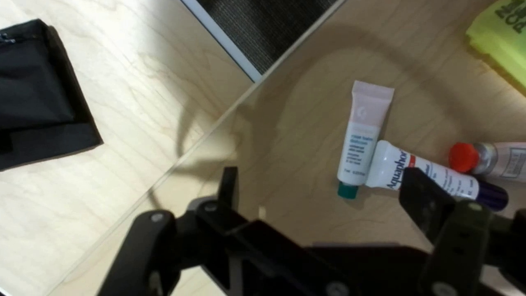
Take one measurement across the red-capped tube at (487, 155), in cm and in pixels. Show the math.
Real span ≈ 2.0 cm
Edge pixels: (487, 143), (487, 176)
Span in pixels = 176 - 143 = 33 px
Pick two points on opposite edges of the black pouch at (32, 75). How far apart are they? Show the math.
Real span ≈ 10.7 cm
Edge pixels: (20, 23), (52, 158)
Span in pixels = √((52 - 20)² + (158 - 23)²) = 139 px
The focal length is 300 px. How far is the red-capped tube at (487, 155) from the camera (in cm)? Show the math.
Depth = focal length × real span / span in pixels = 300 × 2.0 / 33 = 18.2 cm
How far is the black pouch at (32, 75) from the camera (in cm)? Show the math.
Depth = focal length × real span / span in pixels = 300 × 10.7 / 139 = 23.1 cm
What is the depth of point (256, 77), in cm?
24.9
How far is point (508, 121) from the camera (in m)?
0.183
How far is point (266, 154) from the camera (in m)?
0.187
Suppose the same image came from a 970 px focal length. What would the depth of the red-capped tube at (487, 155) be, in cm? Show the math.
Depth = focal length × real span / span in pixels = 970 × 2.0 / 33 = 58.8 cm
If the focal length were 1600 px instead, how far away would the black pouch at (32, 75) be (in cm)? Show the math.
Depth = focal length × real span / span in pixels = 1600 × 10.7 / 139 = 123.2 cm
